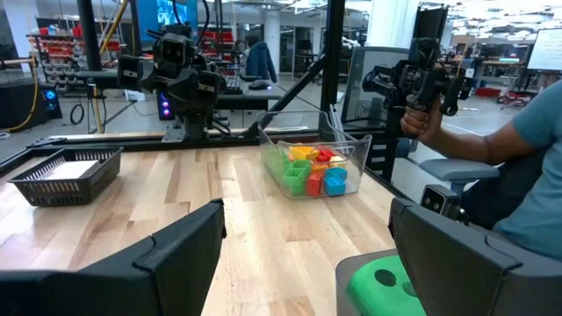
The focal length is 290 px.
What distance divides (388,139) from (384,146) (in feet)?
0.082

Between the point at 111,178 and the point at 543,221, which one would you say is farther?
the point at 543,221

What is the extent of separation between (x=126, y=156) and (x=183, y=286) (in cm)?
69.5

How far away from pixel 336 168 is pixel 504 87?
15.388 feet

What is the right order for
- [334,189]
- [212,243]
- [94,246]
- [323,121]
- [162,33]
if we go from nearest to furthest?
[212,243]
[94,246]
[334,189]
[162,33]
[323,121]

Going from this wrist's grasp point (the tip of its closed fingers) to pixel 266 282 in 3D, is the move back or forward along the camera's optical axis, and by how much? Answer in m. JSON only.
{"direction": "forward", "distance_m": 0.210}

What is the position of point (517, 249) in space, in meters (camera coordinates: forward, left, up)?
(0.066, -0.055, -0.021)

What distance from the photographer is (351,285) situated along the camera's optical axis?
0.698ft

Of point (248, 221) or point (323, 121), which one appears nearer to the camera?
point (248, 221)

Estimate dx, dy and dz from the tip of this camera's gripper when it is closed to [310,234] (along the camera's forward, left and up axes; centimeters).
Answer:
(29.7, -2.8, -8.7)

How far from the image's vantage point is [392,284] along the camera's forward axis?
0.208 metres

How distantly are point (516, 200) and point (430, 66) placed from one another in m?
0.506

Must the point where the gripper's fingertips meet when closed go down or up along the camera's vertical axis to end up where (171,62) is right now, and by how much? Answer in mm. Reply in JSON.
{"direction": "up", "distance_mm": 211}

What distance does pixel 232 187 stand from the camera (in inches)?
21.29

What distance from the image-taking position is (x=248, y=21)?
3.923 metres

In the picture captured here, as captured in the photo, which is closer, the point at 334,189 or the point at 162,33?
the point at 334,189

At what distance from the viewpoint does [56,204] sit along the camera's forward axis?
0.456 meters

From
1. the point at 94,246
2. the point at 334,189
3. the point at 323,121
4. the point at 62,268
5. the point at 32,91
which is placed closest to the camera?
the point at 62,268

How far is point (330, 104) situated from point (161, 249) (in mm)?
755

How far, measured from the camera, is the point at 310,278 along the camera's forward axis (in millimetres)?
327

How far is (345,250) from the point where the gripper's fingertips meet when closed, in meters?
0.292

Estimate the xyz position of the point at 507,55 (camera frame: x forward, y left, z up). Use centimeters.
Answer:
(377.1, -300.8, 140.8)

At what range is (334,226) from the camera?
42.8 cm

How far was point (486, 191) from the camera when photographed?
0.896 metres

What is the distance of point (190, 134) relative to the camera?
0.732 m

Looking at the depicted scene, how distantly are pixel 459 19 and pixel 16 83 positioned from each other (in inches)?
242.42

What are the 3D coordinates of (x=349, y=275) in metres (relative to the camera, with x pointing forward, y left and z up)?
(0.230, -0.054, -0.093)
